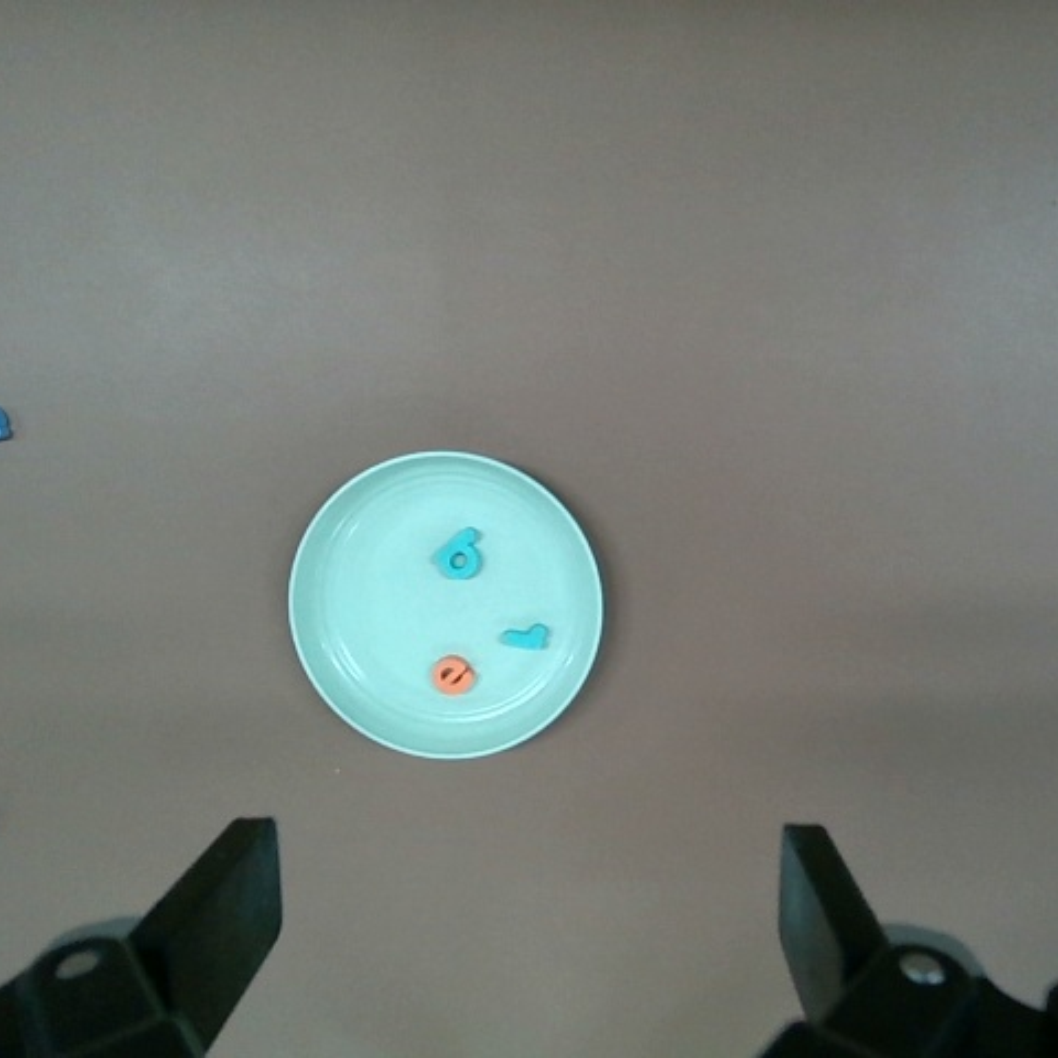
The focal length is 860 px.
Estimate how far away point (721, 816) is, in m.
0.579
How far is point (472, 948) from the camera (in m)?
0.599
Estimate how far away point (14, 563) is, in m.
0.567
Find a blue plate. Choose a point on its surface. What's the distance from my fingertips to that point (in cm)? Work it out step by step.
Where the fingertips would meet: at (537, 843), depth ≈ 16.4 cm
Blue plate: at (444, 560), depth ≈ 54.8 cm
Ahead = object depth - fingertip depth = 54.8 - 16.4 = 38.4 cm
Right of the fingertips ≈ -8.5 cm
Down from the fingertips ≈ -4.1 cm
Total distance = √(ahead² + right² + down²) = √(38.4² + (-8.5)² + (-4.1)²) = 39.5 cm
